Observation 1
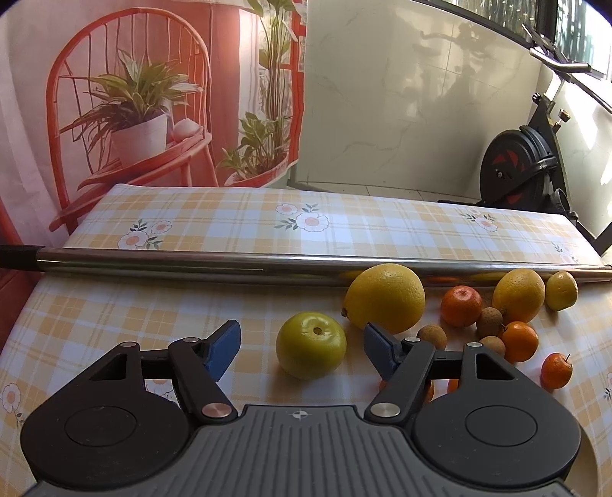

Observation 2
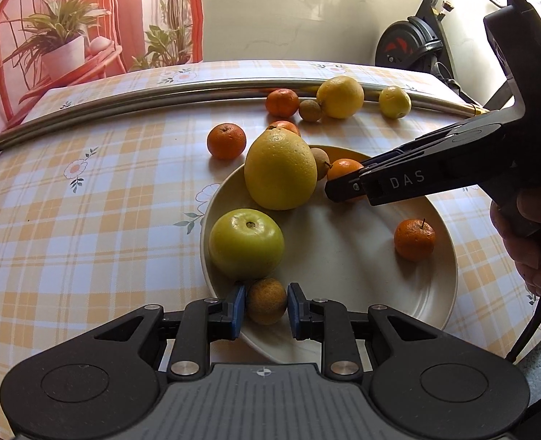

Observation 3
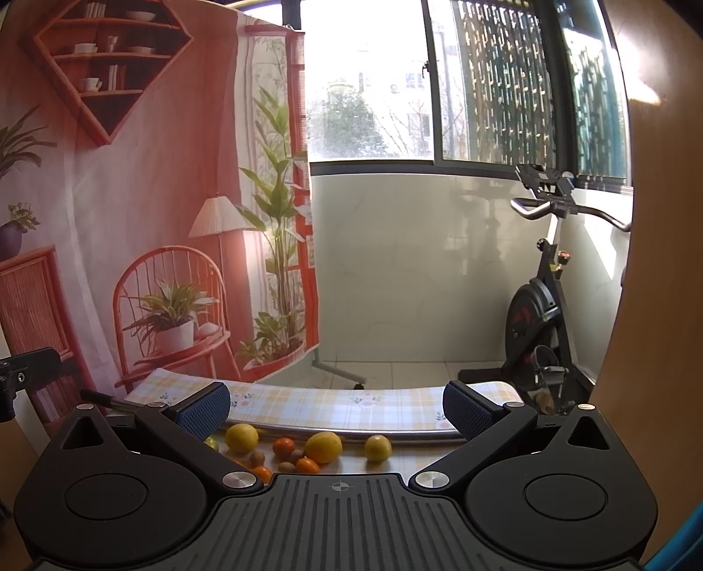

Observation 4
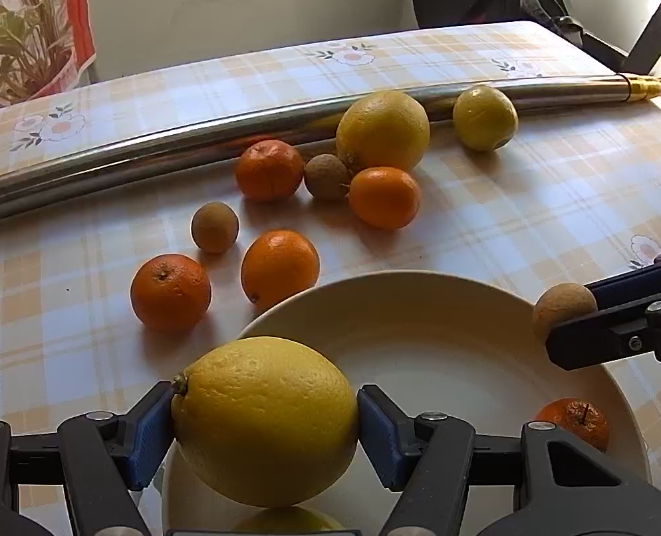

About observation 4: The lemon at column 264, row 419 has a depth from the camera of 119 millimeters.
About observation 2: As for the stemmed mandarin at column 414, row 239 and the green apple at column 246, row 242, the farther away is the stemmed mandarin.
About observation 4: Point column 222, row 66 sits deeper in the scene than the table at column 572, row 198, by 93 millimeters.
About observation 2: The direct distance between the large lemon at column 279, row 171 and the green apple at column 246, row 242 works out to 61 millimeters.
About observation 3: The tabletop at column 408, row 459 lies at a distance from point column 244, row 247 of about 907 millimeters.
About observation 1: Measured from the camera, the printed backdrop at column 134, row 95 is 425 millimeters away.
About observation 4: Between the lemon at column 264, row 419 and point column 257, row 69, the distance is 372 millimeters.
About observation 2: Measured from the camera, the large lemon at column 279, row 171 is 187 millimeters away.
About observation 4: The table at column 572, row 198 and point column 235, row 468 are 307 millimeters apart.
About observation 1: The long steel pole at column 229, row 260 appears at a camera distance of 244 millimeters.
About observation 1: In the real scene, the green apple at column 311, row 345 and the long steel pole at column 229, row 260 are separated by 117 millimeters, point to point.
